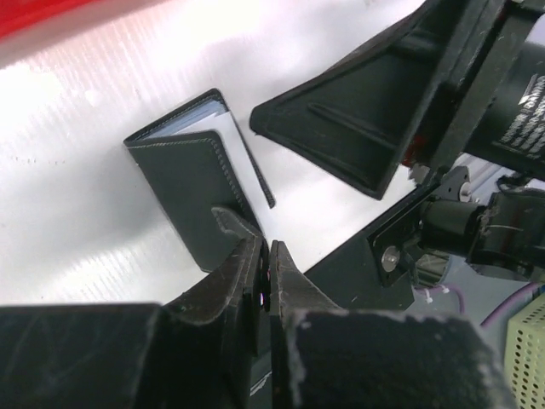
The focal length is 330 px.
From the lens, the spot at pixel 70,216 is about eight inches away.
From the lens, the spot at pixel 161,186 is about eight inches away.
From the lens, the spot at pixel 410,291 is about sixteen inches away.
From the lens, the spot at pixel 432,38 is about five inches away.
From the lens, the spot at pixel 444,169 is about six inches away.
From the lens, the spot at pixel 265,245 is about five inches away.
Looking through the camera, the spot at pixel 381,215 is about fourteen inches away.
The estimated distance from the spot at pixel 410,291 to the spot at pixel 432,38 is fourteen inches.
